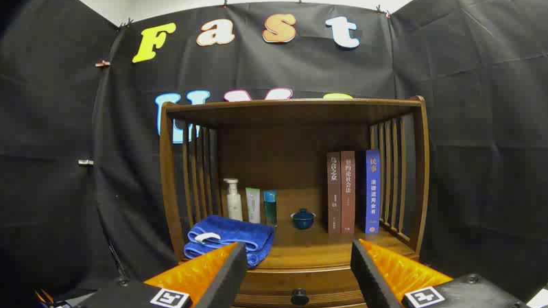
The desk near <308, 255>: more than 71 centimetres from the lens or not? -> no
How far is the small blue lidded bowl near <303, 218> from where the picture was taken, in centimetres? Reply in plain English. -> Roughly 63.7 centimetres.
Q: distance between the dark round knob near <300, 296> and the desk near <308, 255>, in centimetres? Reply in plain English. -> About 12.0 centimetres apart.
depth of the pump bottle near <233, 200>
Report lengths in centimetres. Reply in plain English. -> 66.1 centimetres or so.
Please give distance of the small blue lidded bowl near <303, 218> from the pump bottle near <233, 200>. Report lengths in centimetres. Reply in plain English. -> It comes to 21.8 centimetres.
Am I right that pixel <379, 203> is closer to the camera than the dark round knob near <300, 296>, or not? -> no
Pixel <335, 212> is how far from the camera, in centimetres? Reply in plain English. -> Depth: 58.6 centimetres.
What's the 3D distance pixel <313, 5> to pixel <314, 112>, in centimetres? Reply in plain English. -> Estimated: 120.8 centimetres.
